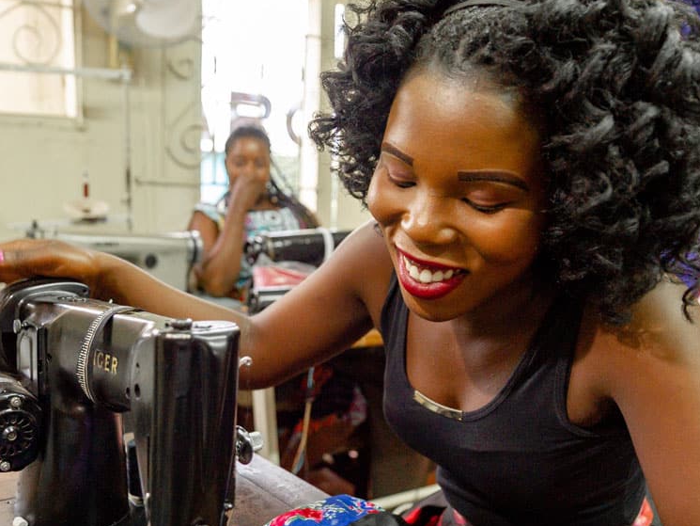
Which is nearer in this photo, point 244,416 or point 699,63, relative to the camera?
point 699,63

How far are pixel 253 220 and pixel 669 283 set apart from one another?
2.30 meters

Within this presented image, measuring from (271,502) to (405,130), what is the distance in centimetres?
53

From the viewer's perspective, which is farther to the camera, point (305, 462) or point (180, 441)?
point (305, 462)

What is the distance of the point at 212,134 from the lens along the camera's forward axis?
3.58m

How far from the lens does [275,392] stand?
2055mm

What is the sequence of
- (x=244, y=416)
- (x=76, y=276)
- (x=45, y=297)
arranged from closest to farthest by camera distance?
(x=45, y=297) < (x=76, y=276) < (x=244, y=416)

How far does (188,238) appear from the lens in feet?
7.37

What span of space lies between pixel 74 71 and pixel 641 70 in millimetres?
2691

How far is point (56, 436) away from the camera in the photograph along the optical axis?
0.80 meters

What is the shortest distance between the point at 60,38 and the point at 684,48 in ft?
9.89

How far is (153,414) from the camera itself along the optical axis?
0.60m

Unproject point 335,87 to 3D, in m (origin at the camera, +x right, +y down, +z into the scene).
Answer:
(-0.02, -0.24, 0.97)

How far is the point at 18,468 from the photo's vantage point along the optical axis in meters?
0.78

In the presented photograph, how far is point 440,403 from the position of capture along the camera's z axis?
96 cm

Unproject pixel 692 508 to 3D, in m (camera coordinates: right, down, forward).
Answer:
(0.34, 0.25, 0.72)

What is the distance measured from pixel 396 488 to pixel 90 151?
2.06 meters

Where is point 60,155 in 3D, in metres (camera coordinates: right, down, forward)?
(-1.33, -0.49, 3.07)

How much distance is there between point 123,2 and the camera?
9.49 ft

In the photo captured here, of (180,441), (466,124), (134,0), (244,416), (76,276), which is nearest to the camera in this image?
(180,441)

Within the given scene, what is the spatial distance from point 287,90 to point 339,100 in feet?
9.66

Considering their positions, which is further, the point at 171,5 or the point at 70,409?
the point at 171,5

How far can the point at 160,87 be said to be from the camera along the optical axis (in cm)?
338
